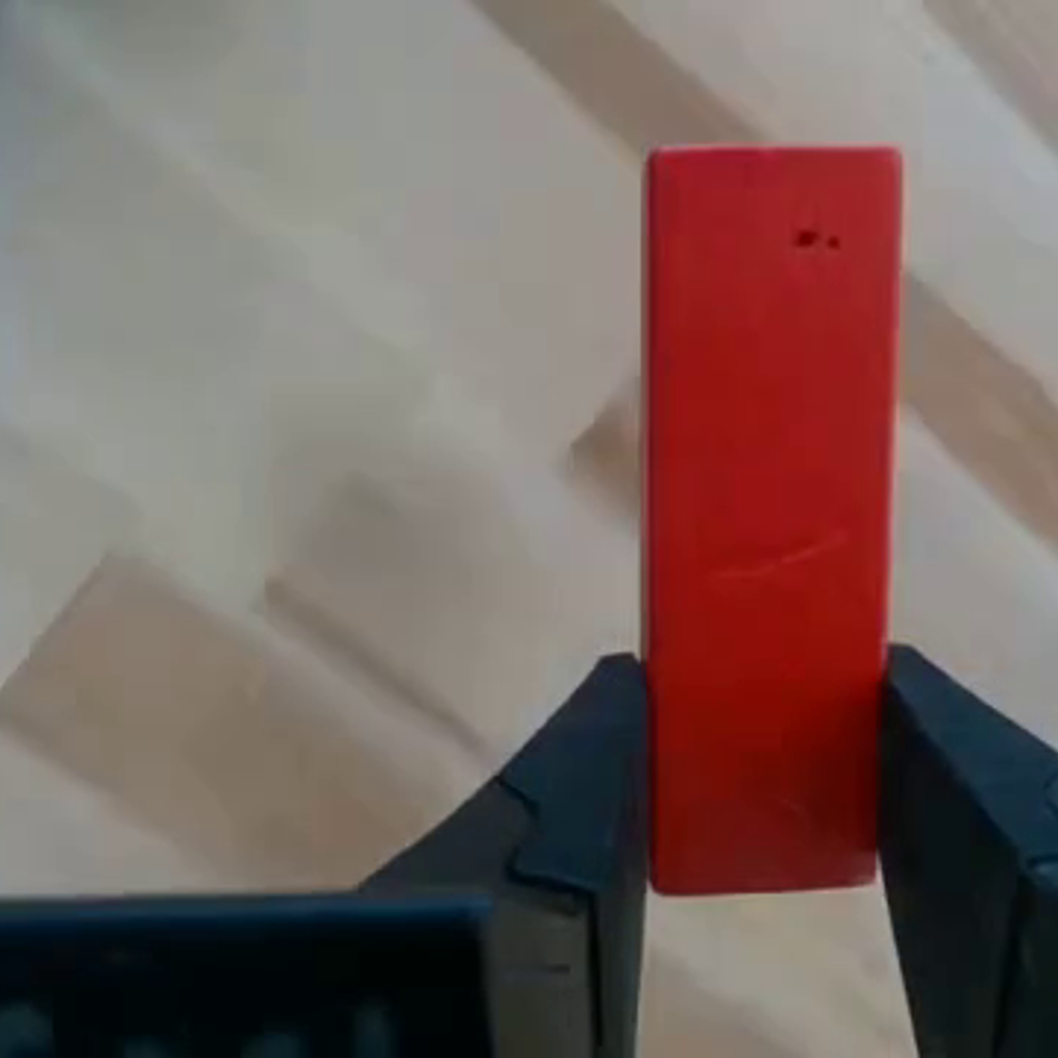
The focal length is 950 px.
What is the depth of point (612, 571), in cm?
16.1
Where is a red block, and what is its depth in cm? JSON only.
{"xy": [774, 218], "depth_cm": 8.4}
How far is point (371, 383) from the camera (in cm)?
14.9
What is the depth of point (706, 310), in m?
0.085
